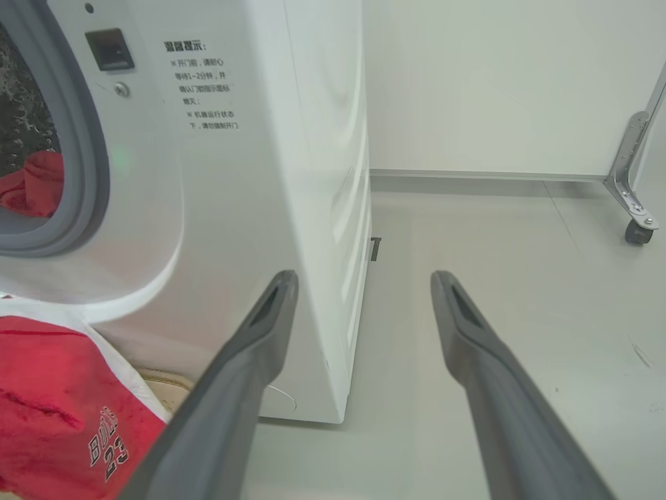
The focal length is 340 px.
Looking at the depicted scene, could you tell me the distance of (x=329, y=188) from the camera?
13.87 inches

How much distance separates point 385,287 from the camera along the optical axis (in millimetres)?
682

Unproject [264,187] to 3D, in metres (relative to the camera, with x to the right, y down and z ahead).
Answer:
(-0.045, -0.041, 0.230)

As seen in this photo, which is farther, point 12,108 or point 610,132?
point 610,132

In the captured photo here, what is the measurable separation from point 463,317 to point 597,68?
0.852m

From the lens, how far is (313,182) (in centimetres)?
28.7

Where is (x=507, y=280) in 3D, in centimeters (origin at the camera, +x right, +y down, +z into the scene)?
(35.3, 6.1, 66.1)

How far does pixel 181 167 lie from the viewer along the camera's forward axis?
0.753 feet

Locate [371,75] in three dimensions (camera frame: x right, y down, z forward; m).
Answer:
(0.084, -0.381, 0.759)

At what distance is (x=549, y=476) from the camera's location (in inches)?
2.03

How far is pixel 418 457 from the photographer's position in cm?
42.3

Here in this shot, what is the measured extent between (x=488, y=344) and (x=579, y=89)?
85.7cm

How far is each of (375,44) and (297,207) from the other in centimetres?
63.0

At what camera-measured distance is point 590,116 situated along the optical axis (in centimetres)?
71.7

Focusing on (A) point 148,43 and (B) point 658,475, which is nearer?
(A) point 148,43

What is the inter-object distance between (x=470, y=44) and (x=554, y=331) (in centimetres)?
57.9

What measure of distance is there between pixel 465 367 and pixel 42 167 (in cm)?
49.0

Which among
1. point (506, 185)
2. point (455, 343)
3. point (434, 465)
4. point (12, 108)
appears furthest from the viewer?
point (506, 185)

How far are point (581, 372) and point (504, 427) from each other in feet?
1.896

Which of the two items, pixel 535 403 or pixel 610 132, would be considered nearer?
pixel 535 403

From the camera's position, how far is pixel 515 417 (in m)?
0.062

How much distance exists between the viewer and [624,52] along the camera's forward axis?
0.640m

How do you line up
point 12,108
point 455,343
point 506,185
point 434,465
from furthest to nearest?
point 506,185 > point 12,108 > point 434,465 > point 455,343
